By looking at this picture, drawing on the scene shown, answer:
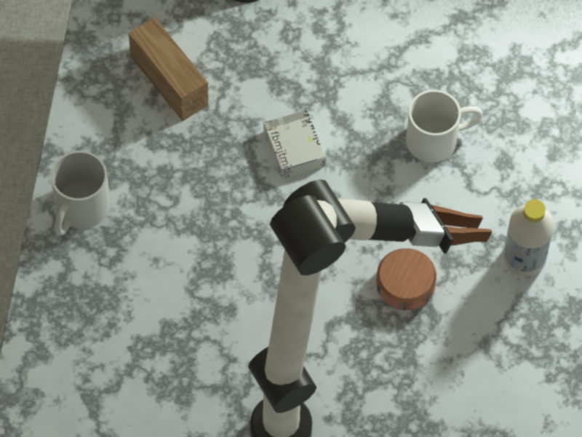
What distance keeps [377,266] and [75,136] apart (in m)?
0.49

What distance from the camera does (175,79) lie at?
12.585ft

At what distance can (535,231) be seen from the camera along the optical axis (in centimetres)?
367.2

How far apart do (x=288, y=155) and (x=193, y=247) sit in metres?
0.19

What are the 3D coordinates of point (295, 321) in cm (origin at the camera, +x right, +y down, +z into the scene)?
(0.6, 12.9, 329.9)

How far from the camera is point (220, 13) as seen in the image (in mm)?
3968

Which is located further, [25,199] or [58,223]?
[25,199]

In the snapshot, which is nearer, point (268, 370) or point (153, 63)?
point (268, 370)

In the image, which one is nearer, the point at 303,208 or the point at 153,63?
the point at 303,208

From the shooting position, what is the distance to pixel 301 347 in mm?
3374

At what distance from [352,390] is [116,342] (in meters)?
0.34

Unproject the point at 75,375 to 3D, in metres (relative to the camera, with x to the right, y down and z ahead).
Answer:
(-0.303, 0.220, 3.700)

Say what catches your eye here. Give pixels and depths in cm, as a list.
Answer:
- mug [436, 124]: 388.2 cm

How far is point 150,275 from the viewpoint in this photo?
3.77 m

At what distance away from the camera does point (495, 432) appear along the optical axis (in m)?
3.67

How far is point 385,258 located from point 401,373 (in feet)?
0.55

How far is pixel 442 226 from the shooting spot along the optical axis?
3.38 m

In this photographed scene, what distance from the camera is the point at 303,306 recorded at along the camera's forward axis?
3263 mm
